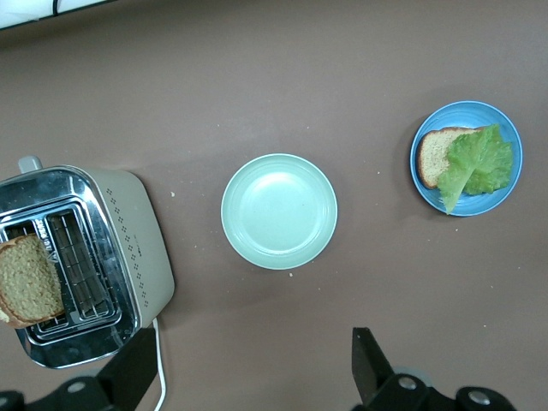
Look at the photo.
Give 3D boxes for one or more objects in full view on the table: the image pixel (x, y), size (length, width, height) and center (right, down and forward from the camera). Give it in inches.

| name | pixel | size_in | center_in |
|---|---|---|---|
| mint green plate | [279, 211] | [7.7, 7.7, 0.8] | [0.4, 0.5, 22.9] |

